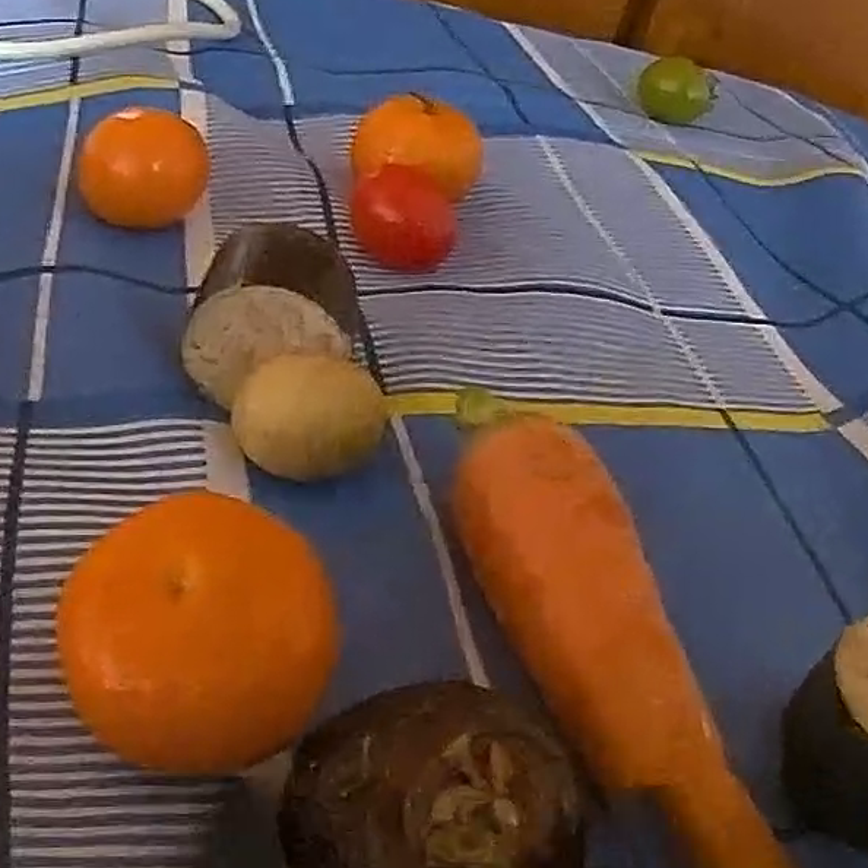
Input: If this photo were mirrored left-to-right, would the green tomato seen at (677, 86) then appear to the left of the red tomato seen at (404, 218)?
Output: yes
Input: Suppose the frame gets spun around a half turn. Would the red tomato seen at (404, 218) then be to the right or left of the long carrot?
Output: right
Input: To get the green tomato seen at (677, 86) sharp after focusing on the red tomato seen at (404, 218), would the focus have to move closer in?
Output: no
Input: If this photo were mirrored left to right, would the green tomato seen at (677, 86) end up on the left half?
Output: yes
